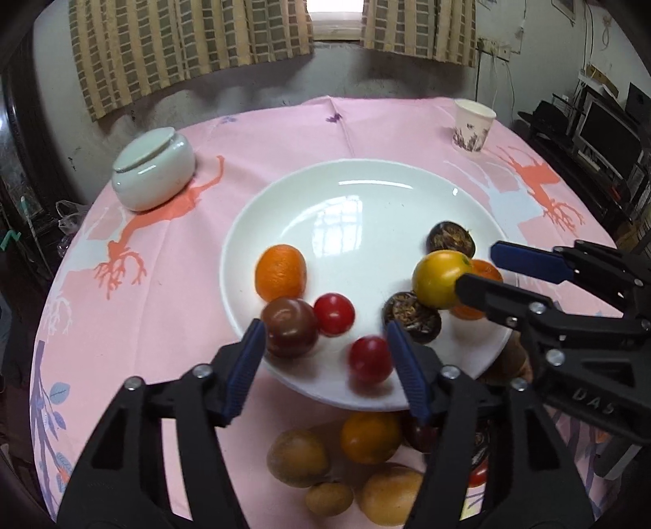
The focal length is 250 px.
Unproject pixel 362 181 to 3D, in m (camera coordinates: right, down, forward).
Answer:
(0.041, -0.087, 0.272)

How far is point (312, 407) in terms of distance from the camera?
0.494 feet

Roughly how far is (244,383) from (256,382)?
0.310 feet

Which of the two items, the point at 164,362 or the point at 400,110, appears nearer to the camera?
the point at 164,362

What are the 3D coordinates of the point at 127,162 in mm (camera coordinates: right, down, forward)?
(-262, -128, 236)

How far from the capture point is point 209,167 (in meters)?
0.331

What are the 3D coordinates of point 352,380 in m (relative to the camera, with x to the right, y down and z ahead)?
(0.018, 0.080, 0.150)

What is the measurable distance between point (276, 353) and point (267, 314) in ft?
0.082

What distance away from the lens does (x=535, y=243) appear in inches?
8.89

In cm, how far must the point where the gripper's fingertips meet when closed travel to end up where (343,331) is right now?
3.9

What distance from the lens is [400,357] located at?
0.094 metres

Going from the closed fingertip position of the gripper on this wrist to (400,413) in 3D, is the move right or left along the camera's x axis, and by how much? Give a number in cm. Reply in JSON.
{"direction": "right", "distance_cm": 4.6}

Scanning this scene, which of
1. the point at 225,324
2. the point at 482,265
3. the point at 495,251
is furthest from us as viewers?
the point at 225,324

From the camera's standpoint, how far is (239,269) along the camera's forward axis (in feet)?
0.646

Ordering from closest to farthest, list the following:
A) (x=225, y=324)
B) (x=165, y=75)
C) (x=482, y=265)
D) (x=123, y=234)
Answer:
(x=482, y=265)
(x=225, y=324)
(x=123, y=234)
(x=165, y=75)

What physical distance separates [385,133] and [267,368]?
377 mm

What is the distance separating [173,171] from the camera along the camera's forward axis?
10.94 inches

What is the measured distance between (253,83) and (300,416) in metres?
0.987

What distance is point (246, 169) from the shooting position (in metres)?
0.312

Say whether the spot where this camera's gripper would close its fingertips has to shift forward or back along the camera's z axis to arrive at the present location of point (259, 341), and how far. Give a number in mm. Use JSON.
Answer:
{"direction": "back", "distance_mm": 25}

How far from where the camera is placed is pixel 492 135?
0.392m

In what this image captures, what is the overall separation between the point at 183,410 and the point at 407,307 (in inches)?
5.74

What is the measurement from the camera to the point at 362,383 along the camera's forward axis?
5.80 inches

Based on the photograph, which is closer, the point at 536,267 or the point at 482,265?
the point at 536,267

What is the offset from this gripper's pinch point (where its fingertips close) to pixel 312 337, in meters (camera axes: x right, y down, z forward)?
(-0.008, 0.013, 0.017)

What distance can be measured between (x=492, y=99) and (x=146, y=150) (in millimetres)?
1314

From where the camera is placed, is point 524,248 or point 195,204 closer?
point 524,248
